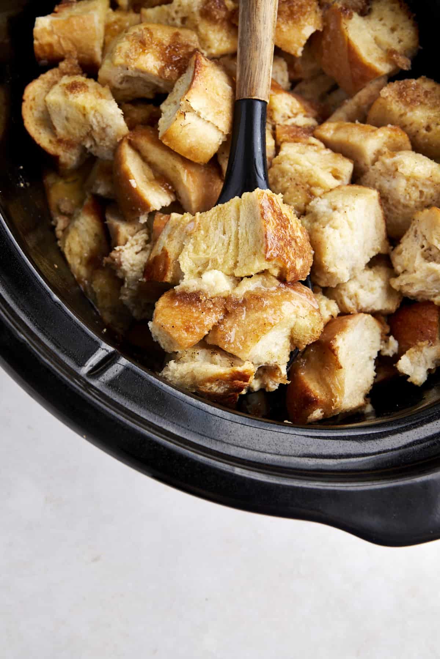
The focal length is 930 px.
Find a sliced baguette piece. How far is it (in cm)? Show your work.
Location: (198, 111)
Edges: (188, 157), (209, 60)
Span in the image = sqrt((209 - 188)**2 + (157 - 60)**2) = 99 px
Actual span ~ 3.6 cm
Distance from the camera = focal length * actual span / span in the image = 930 * 3.6 / 99 = 33.8 cm
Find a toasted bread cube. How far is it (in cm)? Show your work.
Location: (249, 240)
Edges: (185, 242), (308, 238)
Span in the image = sqrt((308 - 185)**2 + (242 - 238)**2) = 123 px
Actual span ~ 4.2 cm
Distance from the camera = focal length * actual span / span in the image = 930 * 4.2 / 123 = 31.8 cm
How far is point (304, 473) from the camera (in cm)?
29.5
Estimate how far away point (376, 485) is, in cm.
29.3
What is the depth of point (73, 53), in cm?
35.4
